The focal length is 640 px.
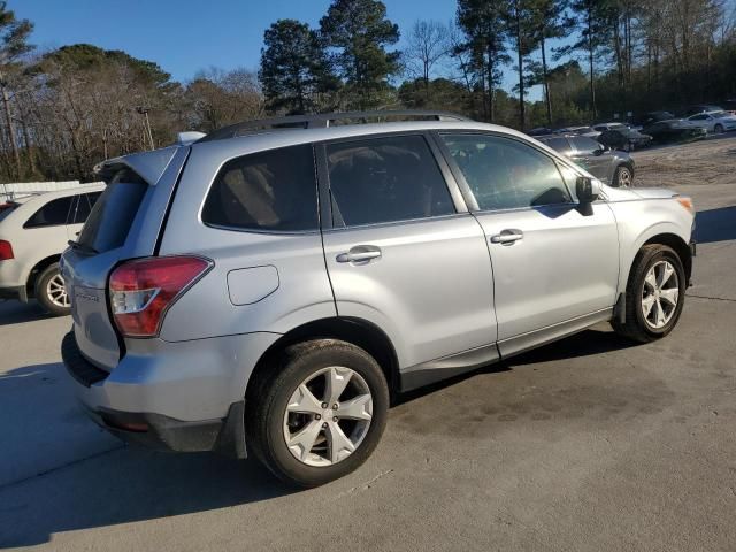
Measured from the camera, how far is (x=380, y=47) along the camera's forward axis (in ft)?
189

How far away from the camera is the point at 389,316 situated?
11.2ft

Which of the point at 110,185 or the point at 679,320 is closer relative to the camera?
the point at 110,185

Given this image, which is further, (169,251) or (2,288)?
(2,288)

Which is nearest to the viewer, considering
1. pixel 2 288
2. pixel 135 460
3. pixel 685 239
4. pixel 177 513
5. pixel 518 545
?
pixel 518 545

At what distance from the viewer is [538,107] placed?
7062cm

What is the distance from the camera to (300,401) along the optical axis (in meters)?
3.19

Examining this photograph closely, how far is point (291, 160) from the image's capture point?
3.42 m

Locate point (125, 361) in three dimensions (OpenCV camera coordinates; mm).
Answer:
(-1115, 394, 2959)

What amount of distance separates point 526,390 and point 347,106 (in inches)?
2199

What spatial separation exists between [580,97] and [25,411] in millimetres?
71710

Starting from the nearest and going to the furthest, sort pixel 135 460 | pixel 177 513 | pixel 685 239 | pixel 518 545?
pixel 518 545, pixel 177 513, pixel 135 460, pixel 685 239

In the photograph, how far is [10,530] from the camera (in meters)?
3.24

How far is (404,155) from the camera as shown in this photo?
3.79 m

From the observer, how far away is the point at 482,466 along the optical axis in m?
3.43

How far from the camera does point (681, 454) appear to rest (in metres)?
3.34

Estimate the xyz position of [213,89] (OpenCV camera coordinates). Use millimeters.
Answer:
(-13659, -16503, 56750)

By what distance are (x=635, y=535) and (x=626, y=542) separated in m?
0.07

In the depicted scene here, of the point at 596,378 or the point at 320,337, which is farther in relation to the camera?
the point at 596,378

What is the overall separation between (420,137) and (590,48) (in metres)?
68.3

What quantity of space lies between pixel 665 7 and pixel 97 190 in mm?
67178

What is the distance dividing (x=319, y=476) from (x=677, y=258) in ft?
11.1

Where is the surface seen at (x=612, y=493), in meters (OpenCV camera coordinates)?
(1.16, 1.04, 3.06)
